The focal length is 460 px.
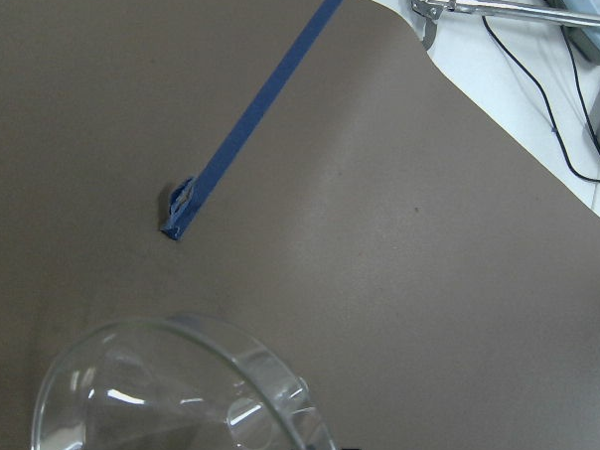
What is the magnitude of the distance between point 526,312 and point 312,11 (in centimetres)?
25.4

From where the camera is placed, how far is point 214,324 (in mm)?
222

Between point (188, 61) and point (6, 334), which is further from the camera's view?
point (188, 61)

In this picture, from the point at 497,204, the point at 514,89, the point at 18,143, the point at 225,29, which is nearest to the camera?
the point at 18,143

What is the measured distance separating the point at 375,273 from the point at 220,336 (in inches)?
4.04

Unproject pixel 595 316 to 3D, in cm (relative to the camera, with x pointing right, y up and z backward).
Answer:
(23.0, -7.1, -36.0)

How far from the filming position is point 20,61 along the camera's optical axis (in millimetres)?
215

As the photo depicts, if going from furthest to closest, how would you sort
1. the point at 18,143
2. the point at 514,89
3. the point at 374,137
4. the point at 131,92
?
1. the point at 514,89
2. the point at 374,137
3. the point at 131,92
4. the point at 18,143

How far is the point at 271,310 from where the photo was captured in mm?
240

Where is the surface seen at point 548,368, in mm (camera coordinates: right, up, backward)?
(173, -100, -322)

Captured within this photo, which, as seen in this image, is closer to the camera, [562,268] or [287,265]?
[287,265]

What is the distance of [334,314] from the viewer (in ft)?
0.84

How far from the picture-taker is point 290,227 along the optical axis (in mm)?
258

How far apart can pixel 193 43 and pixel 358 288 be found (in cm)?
16.8

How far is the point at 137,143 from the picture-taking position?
231mm

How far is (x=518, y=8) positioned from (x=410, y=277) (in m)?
0.42

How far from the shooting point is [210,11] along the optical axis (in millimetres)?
270

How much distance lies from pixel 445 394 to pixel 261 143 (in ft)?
0.60

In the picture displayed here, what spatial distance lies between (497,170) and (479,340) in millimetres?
130

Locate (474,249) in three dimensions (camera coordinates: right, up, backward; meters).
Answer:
(0.120, -0.017, -0.318)

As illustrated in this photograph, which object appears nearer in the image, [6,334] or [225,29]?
[6,334]

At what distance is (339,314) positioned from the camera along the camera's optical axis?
10.15 inches

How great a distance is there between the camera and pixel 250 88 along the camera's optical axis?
26.9 centimetres
